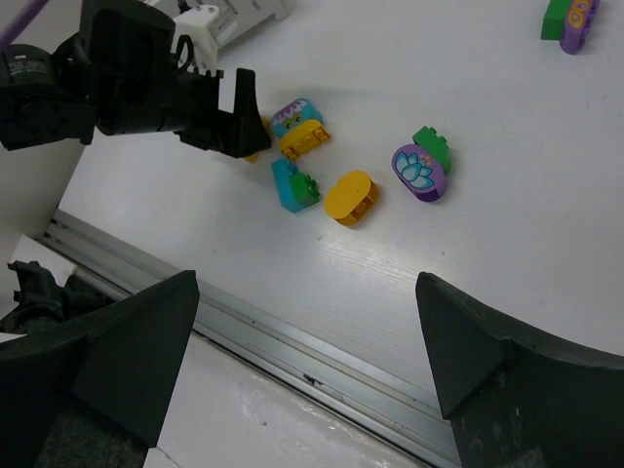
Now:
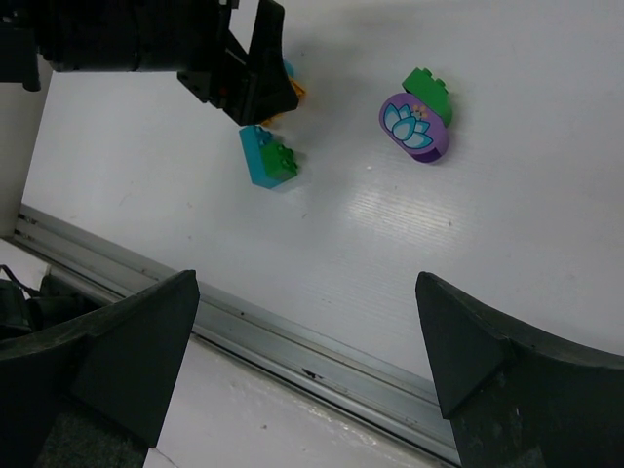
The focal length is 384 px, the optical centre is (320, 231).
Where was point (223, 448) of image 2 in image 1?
[221, 445]
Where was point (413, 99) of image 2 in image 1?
[420, 150]
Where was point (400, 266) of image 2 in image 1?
[399, 286]
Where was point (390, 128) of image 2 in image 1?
[400, 170]
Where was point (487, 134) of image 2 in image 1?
[479, 182]
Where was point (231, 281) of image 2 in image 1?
[247, 291]
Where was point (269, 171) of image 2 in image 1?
[296, 195]
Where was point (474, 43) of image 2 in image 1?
[472, 111]
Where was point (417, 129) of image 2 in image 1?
[422, 173]
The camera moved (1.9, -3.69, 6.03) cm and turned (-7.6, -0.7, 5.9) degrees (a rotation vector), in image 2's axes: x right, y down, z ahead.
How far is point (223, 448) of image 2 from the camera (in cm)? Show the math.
Match in image 1: (221, 445)
Lens distortion: small
With the camera's turn undone = (221, 445) rotated by (7.6, 0.7, -5.9) degrees = (251, 390)
Parallax in y = 390 - 448 = -58 px
Pixels from centre = 390 - 231 = 159 px
Depth = (focal length · move down - pixels from centre · move ahead) / parallax = (384 · (-3.69) - 159 · 6.03) / (-58) = (-1416.96 - 958.77) / (-58) = -2375.73 / (-58) = 41.0 cm
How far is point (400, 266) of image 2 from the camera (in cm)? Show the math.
Match in image 1: (399, 286)
Lens distortion: small
With the camera's turn undone = (399, 286) rotated by (7.6, 0.7, -5.9) degrees = (406, 226)
Parallax in y = 226 - 266 = -40 px
Pixels from centre = 226 - 231 = -5 px
Depth = (focal length · move down - pixels from centre · move ahead) / parallax = (384 · (-3.69) - (-5) · 6.03) / (-40) = (-1416.96 - (-30.15)) / (-40) = -1386.81 / (-40) = 34.7 cm
